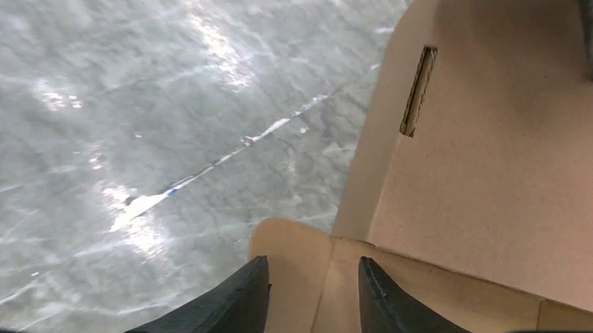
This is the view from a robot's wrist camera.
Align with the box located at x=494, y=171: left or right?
right
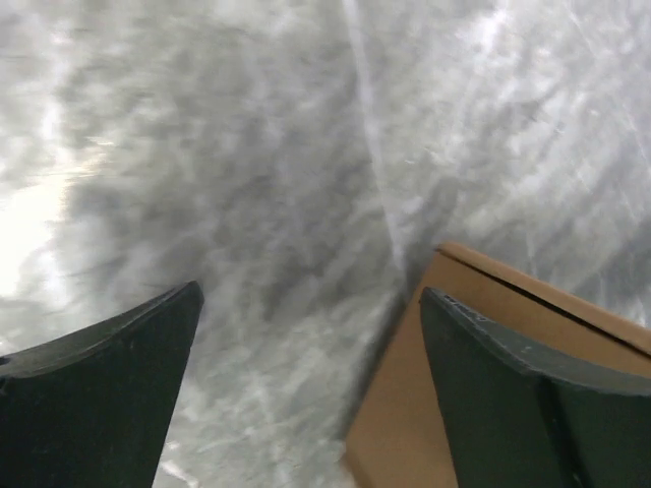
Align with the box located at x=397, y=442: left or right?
right
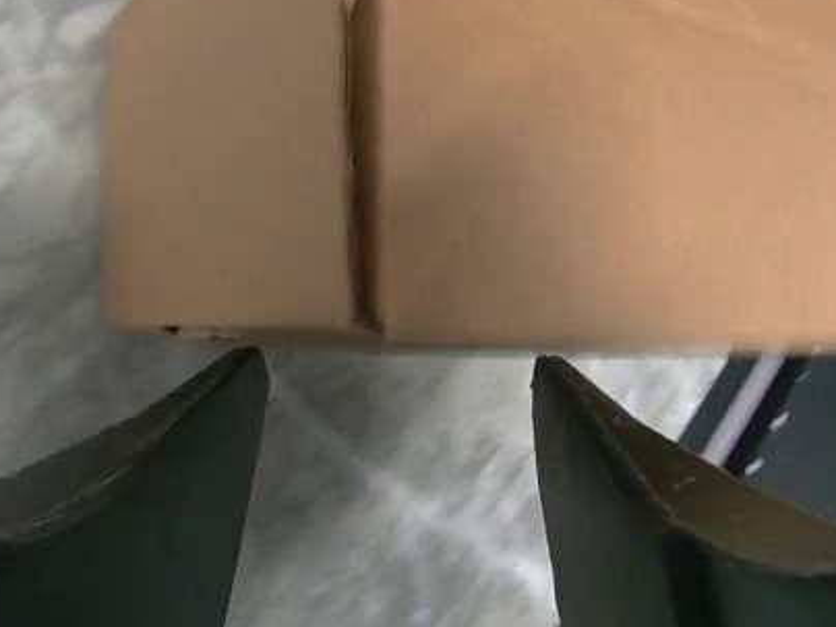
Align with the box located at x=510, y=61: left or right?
right
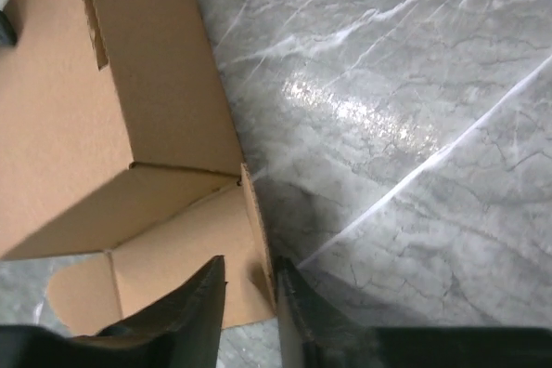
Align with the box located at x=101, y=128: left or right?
left
